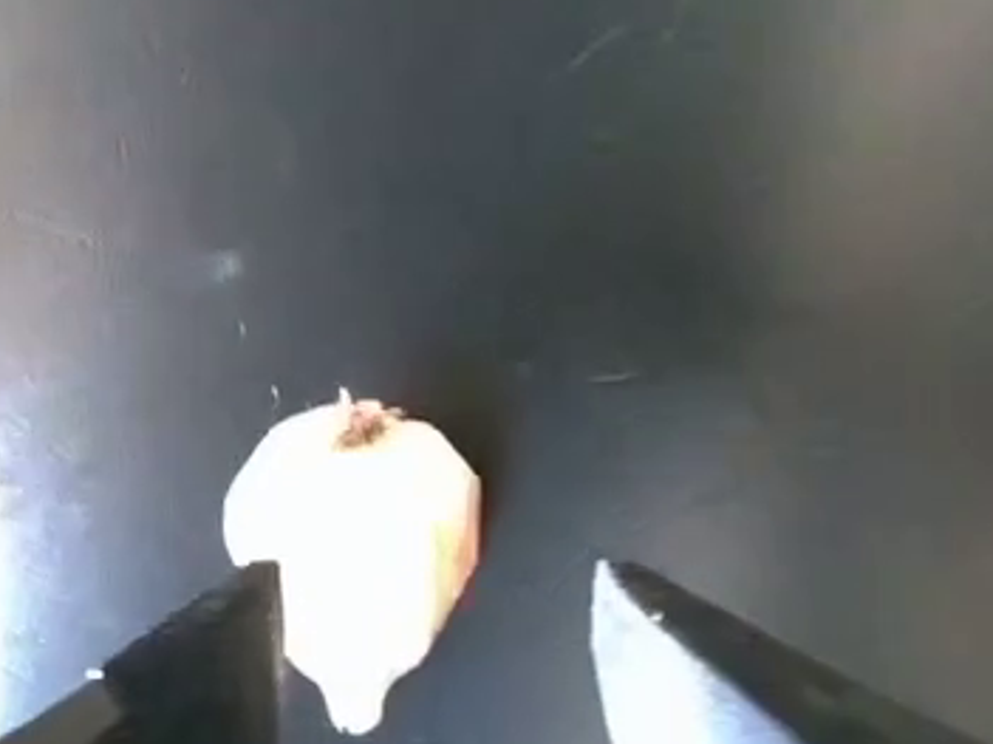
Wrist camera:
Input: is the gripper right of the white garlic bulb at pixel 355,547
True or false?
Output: true
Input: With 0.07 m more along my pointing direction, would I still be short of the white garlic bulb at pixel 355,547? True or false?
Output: false
